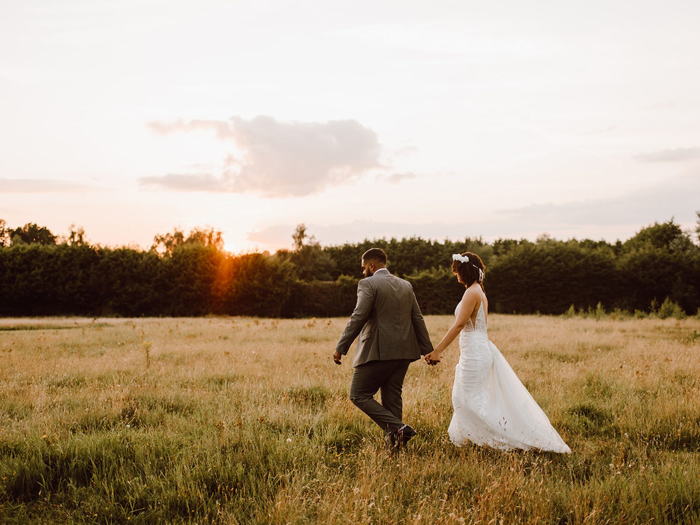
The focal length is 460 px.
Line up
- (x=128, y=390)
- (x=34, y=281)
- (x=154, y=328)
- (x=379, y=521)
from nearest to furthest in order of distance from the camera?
1. (x=379, y=521)
2. (x=128, y=390)
3. (x=154, y=328)
4. (x=34, y=281)

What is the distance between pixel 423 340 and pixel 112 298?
118ft

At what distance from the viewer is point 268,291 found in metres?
37.7

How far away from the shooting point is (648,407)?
21.6 feet

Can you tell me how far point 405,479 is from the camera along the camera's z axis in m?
4.42

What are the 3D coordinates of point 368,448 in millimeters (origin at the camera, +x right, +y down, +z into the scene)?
(203, 2074, 5126)

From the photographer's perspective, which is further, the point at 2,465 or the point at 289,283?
the point at 289,283

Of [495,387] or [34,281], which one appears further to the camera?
[34,281]

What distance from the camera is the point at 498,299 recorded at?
40025mm

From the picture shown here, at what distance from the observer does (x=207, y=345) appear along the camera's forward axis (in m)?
13.8

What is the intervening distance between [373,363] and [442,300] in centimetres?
3419

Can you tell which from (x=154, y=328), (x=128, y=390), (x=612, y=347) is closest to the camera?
(x=128, y=390)

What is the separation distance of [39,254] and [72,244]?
7.39 ft

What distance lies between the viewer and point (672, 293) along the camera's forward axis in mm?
38133

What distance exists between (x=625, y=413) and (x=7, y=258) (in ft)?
131

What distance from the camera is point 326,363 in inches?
419

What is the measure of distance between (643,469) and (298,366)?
6.86m

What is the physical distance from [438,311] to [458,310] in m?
33.2

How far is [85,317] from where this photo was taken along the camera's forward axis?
32.5 meters

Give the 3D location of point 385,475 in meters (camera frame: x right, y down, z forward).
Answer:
(0.34, 2.06, 4.45)

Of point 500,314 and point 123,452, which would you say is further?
point 500,314

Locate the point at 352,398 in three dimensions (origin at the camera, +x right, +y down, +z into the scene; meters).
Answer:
(0.03, 1.57, 5.33)

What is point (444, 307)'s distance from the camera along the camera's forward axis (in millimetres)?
38389
